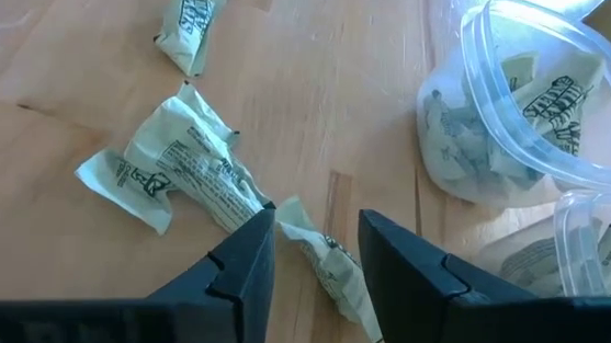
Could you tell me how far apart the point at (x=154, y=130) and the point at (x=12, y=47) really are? 6.8 cm.
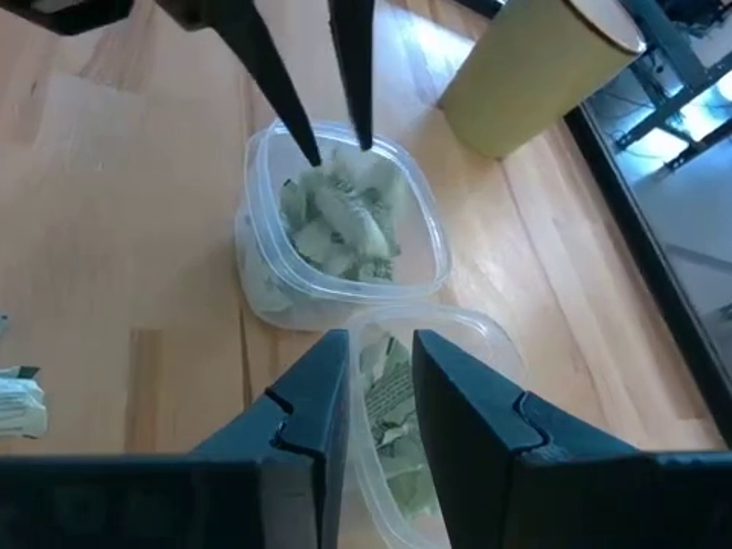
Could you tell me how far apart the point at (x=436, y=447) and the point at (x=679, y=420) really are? 33.7 cm.
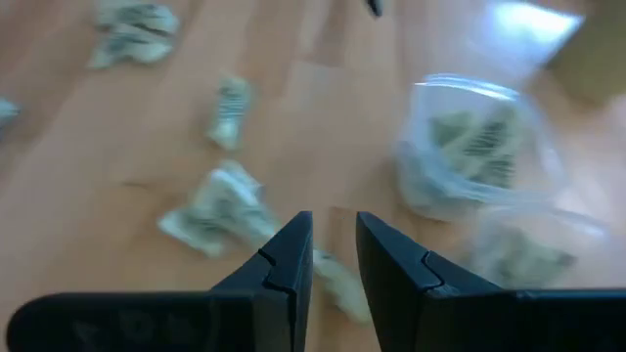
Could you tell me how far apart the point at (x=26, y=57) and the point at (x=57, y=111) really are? 5.4 cm.
